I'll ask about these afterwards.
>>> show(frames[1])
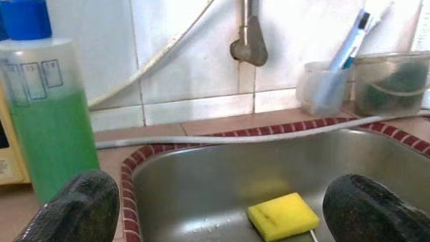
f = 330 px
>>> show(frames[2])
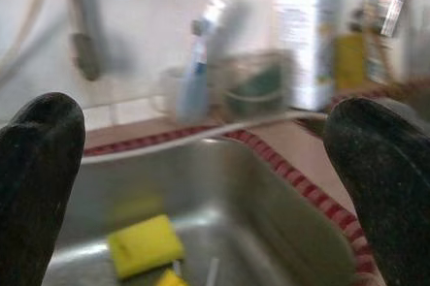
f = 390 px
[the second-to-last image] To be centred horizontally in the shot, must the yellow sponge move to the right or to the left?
left
